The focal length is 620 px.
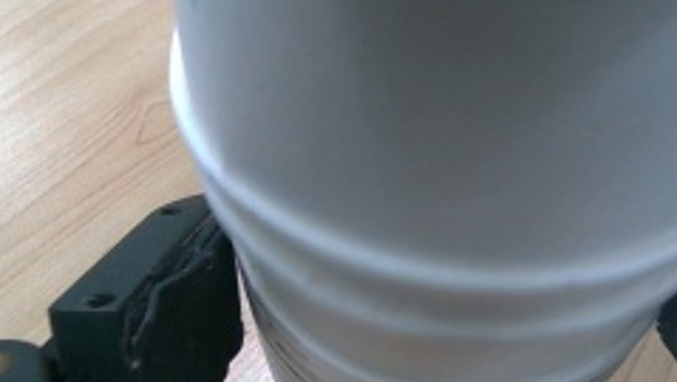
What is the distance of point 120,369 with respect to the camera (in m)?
0.072

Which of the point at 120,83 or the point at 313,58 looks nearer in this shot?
the point at 313,58

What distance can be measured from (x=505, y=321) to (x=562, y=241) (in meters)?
0.011

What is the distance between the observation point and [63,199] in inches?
8.60

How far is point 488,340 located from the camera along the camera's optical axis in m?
0.062

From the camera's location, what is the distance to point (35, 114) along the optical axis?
244 mm

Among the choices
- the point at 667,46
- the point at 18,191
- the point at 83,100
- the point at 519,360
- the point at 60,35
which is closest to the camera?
the point at 667,46

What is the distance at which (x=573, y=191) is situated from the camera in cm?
4.9

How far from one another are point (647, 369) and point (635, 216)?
143 millimetres

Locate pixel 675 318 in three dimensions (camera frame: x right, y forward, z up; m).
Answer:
(0.049, 0.082, -0.018)

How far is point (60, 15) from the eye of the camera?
281 mm

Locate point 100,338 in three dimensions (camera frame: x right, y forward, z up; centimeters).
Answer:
(-2.6, 7.1, -1.7)

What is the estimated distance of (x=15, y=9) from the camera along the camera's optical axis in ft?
0.932

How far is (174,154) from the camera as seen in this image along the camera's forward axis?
0.229 m

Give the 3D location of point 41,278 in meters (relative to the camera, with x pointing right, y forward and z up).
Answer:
(-0.090, 0.199, -0.028)

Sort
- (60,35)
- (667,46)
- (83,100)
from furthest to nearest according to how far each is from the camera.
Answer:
(60,35) > (83,100) > (667,46)

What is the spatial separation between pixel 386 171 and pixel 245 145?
0.60 inches

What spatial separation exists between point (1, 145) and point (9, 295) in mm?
64

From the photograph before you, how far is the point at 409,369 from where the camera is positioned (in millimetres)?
69

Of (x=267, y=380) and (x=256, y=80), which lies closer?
(x=256, y=80)

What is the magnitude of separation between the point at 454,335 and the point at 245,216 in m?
0.025

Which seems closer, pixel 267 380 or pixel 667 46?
pixel 667 46

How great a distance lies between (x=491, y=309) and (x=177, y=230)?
0.156ft
